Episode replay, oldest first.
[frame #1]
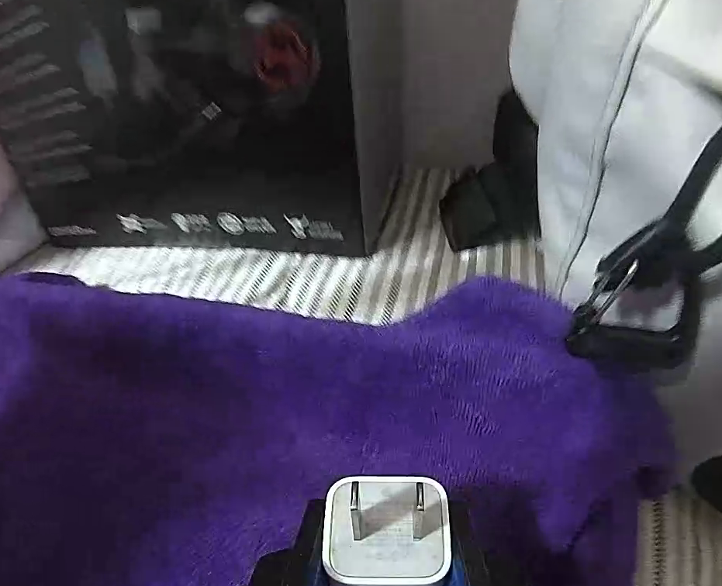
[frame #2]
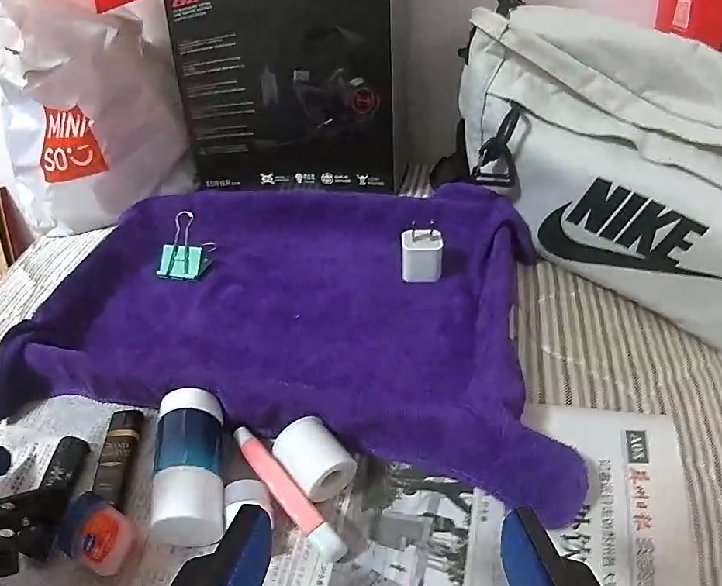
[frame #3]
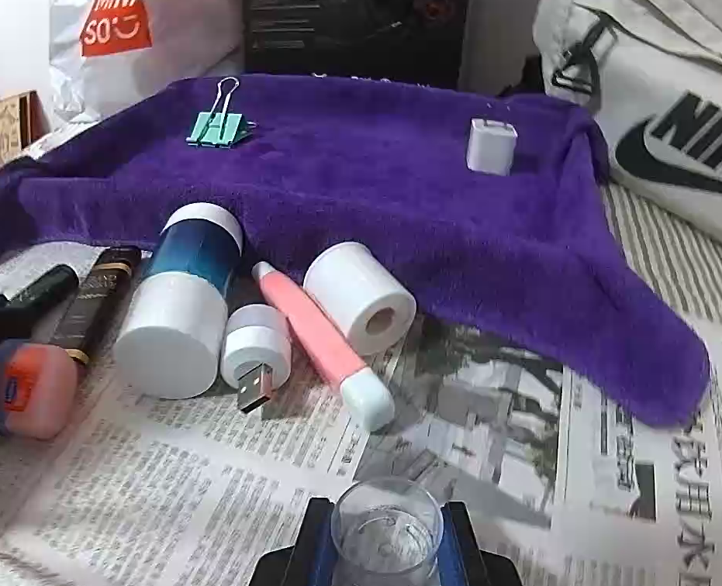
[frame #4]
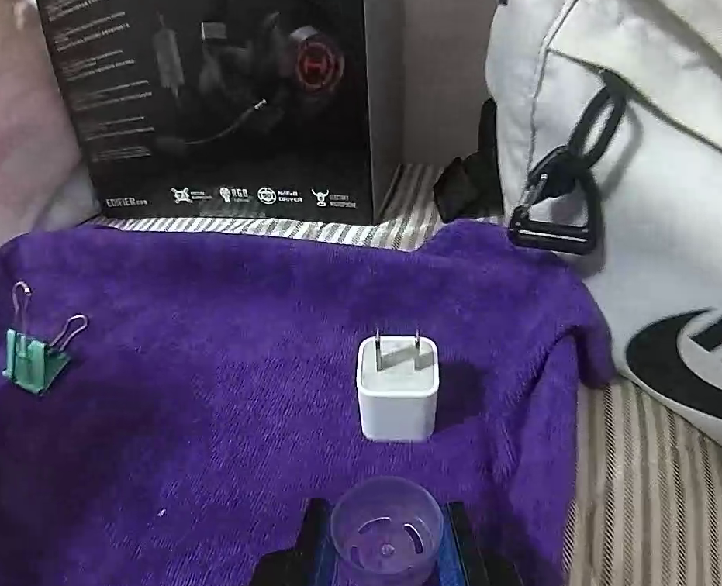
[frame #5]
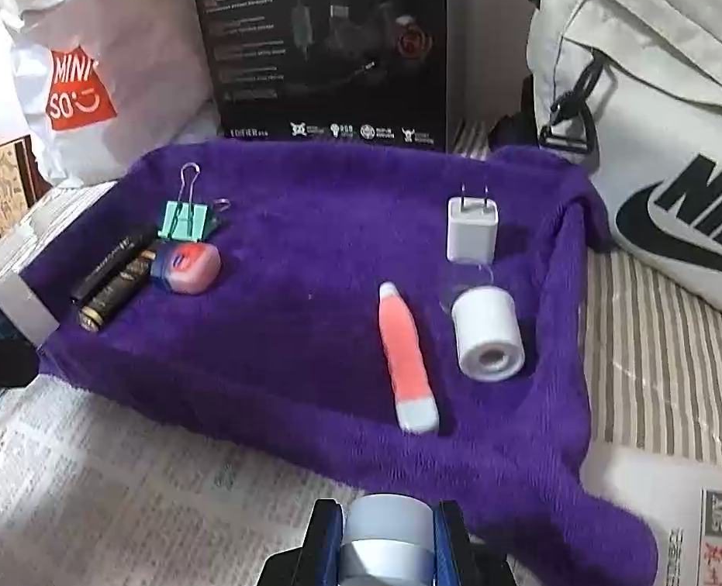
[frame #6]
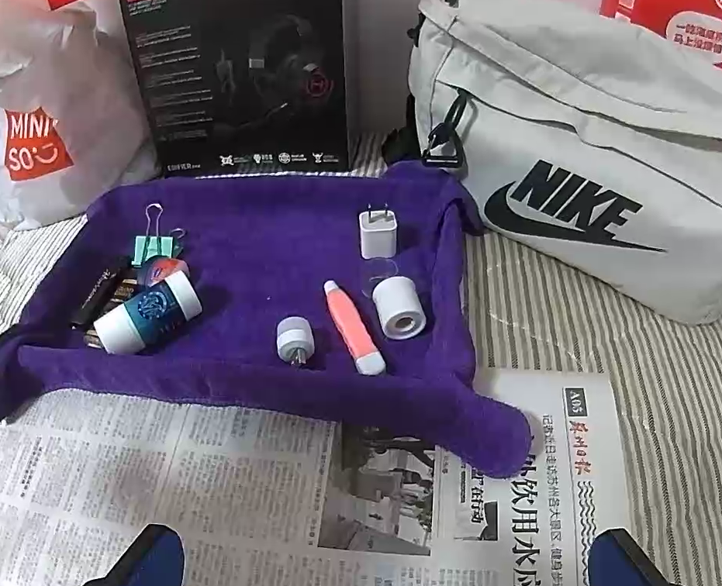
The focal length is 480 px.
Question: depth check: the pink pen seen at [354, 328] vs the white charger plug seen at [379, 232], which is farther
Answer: The more distant is the white charger plug.

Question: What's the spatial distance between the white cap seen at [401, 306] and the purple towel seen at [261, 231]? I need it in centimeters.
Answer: I get 16.9 cm.

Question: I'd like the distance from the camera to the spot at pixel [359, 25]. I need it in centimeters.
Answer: I'd say 45.1 cm.

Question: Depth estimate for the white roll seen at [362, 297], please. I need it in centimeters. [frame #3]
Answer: Close to 15.5 cm.

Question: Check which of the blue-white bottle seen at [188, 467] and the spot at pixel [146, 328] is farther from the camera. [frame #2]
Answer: The spot at pixel [146, 328] is the farther one.

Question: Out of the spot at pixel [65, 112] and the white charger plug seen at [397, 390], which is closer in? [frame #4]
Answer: the white charger plug seen at [397, 390]

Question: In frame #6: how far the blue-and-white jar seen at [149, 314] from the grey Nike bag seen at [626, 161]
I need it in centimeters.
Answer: 34.4 cm

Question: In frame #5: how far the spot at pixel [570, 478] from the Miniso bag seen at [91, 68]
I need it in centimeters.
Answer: 42.3 cm

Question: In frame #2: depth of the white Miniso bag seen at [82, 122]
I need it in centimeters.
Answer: 37.3 cm.

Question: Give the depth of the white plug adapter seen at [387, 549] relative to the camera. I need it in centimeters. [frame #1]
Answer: Roughly 8.6 cm from the viewpoint.

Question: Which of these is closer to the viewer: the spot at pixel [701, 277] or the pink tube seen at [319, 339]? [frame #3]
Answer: Pretty sure it's the pink tube seen at [319, 339].

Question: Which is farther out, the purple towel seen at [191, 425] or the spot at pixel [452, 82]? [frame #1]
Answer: The spot at pixel [452, 82] lies farther out.

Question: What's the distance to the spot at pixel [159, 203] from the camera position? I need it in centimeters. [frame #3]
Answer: I'd estimate 20.2 cm.

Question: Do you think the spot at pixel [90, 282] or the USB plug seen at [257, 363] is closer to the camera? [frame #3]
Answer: The USB plug seen at [257, 363], by the look of it.

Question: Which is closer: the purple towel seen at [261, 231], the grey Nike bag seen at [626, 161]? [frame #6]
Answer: The grey Nike bag is closer.

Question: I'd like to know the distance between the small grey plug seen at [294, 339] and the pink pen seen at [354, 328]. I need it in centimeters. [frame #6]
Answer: Best guess: 4.1 cm.

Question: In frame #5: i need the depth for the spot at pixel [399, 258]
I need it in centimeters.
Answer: Depth: 27.5 cm.

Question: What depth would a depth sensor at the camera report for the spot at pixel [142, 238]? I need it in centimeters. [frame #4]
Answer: About 22.9 cm.

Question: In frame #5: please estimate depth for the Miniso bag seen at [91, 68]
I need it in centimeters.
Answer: 31.7 cm.

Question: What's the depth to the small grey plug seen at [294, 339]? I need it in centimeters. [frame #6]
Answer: 29.1 cm.

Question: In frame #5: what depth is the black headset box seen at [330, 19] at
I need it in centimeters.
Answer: I'd estimate 32.7 cm.

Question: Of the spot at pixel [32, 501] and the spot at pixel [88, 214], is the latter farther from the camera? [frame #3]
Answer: yep

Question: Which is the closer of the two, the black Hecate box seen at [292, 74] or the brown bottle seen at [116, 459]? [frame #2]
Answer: The brown bottle is closer to the camera.

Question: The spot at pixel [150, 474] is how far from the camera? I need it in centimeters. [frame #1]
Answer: Roughly 14.7 cm from the viewpoint.

